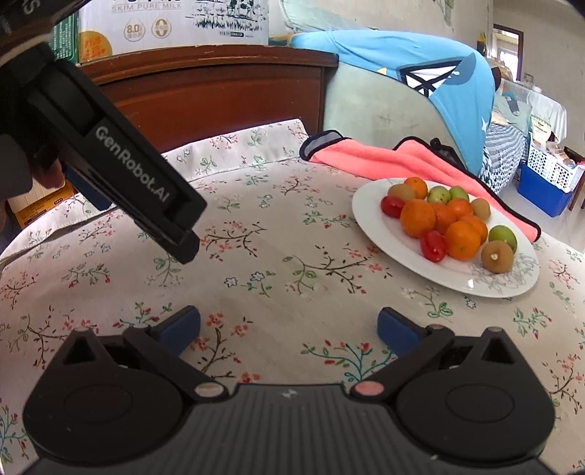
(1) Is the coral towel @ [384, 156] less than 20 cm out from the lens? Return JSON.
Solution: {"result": false}
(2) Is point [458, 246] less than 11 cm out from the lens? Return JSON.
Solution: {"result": false}
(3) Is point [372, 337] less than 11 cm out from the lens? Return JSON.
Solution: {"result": false}
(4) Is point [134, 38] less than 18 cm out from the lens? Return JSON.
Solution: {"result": false}
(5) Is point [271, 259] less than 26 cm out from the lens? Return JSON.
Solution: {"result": true}
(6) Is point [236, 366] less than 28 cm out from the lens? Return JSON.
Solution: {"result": true}
